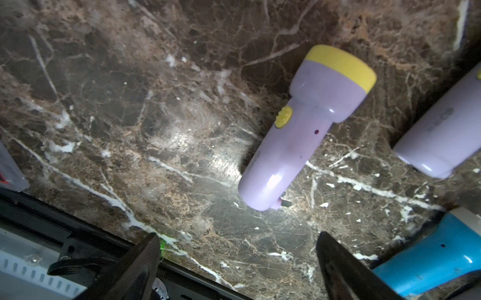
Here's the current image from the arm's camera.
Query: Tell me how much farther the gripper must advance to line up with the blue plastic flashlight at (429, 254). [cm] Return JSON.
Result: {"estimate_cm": 4.2}
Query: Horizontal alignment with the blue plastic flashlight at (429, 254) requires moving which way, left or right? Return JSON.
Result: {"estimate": "right"}
